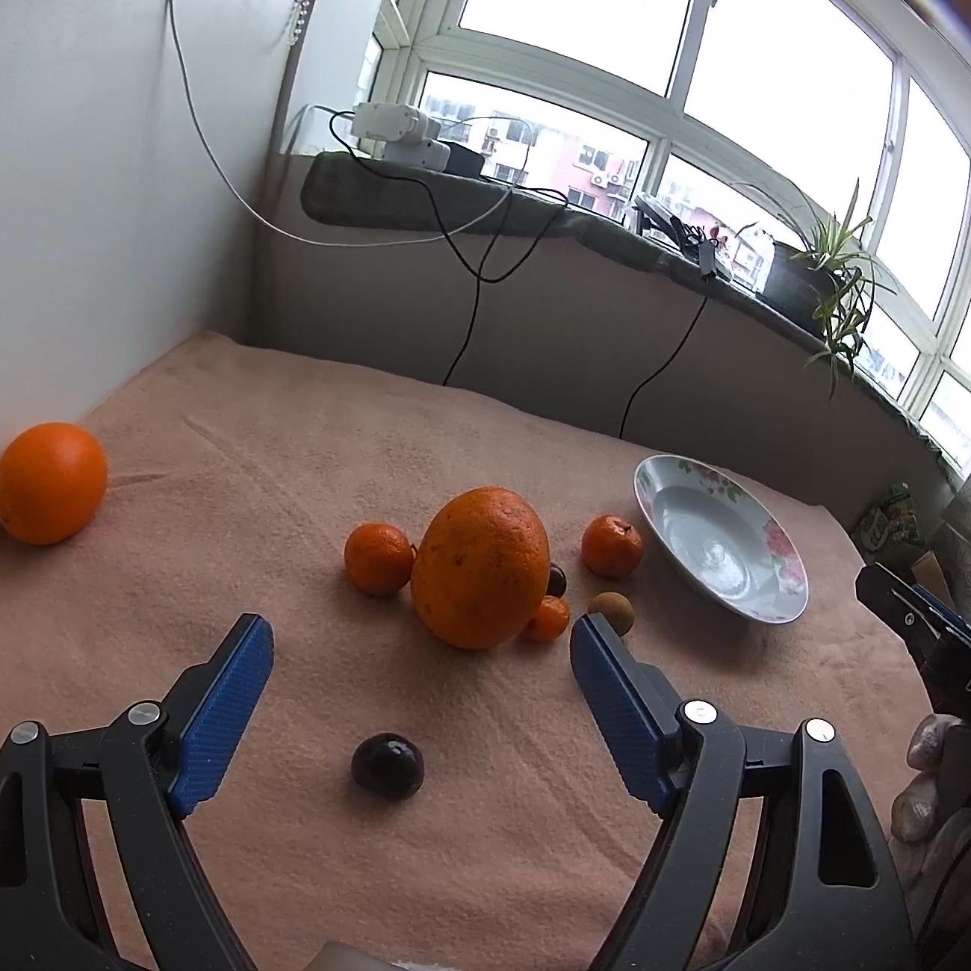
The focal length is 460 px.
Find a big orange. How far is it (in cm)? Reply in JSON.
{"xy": [478, 581], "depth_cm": 18.4}
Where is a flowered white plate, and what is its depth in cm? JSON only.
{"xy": [723, 541], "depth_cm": 33.2}
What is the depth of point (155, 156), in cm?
22.7
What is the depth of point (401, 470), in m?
0.314
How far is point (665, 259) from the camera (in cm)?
43.7
